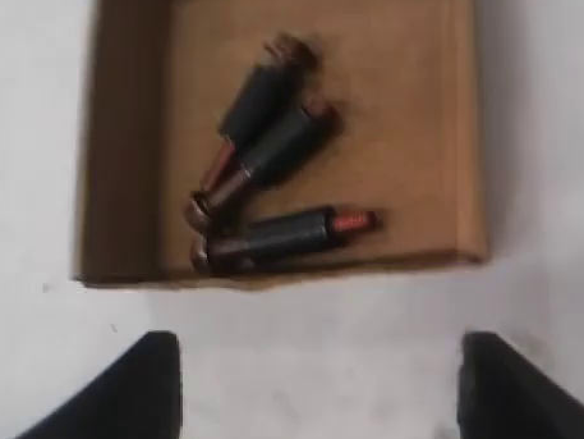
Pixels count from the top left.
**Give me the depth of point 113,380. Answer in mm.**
97 mm

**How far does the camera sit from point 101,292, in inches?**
11.6 in

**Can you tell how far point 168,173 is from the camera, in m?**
0.288 m

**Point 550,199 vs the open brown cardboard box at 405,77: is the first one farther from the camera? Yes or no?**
no

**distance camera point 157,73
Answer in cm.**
29.3 cm

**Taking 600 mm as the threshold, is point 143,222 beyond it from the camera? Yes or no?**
no

